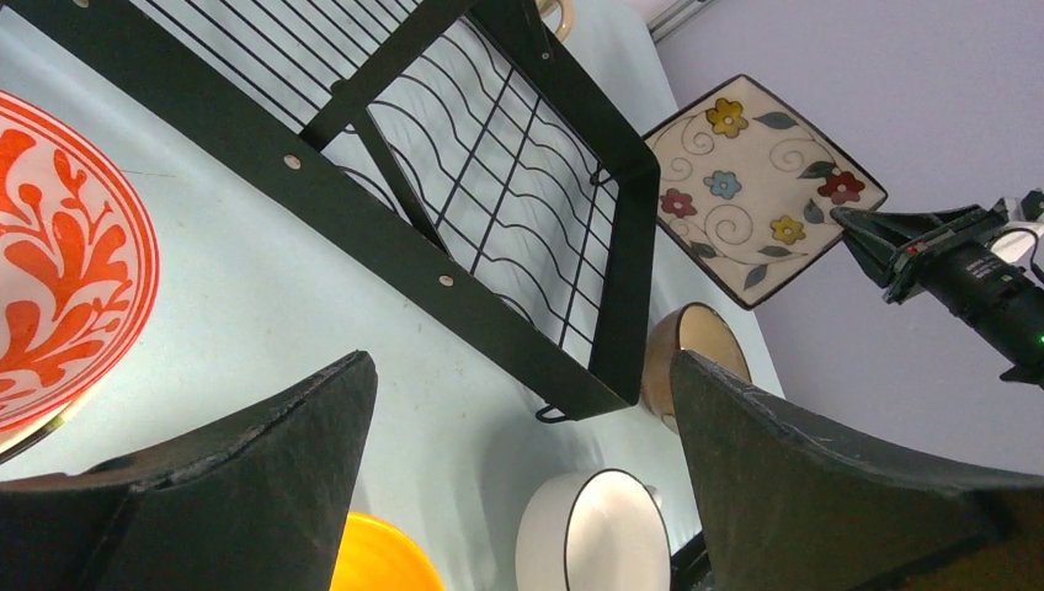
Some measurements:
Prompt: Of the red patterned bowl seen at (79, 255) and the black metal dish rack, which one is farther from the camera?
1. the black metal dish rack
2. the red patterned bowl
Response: 1

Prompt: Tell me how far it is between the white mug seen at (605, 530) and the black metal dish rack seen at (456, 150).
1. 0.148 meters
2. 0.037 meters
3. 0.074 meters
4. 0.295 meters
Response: 4

